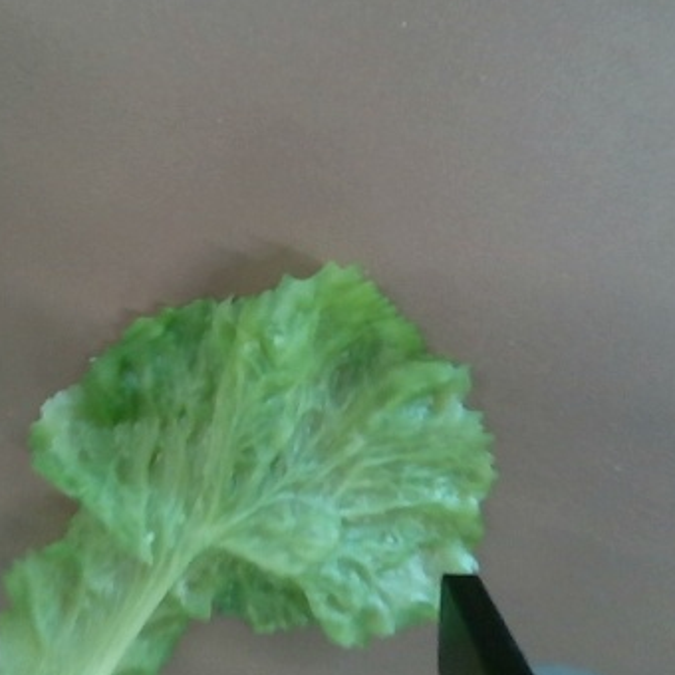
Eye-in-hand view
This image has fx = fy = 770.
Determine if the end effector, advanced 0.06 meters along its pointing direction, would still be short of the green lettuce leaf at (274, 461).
No.
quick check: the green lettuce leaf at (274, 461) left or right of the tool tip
Right.
